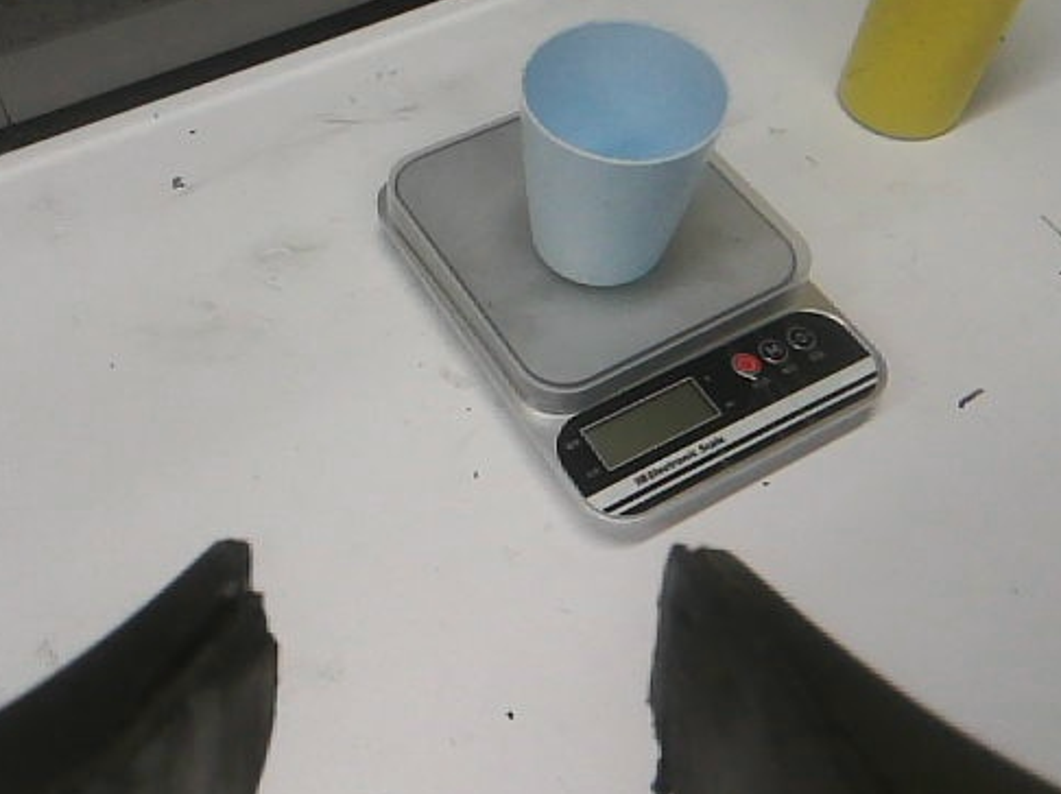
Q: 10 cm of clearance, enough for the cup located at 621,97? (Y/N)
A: Y.
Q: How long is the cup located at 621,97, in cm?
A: 9.9 cm.
